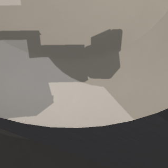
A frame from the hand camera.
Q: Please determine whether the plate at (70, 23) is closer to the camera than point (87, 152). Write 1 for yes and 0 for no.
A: 1
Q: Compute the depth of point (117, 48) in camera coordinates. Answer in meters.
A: 0.204 m.
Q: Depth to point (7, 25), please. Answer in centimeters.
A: 19.0 cm.
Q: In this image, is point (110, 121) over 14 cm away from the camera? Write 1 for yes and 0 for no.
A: 1
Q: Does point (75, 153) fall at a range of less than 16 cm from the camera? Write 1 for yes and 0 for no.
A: 0
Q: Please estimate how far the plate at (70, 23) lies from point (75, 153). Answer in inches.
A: 5.9 in.
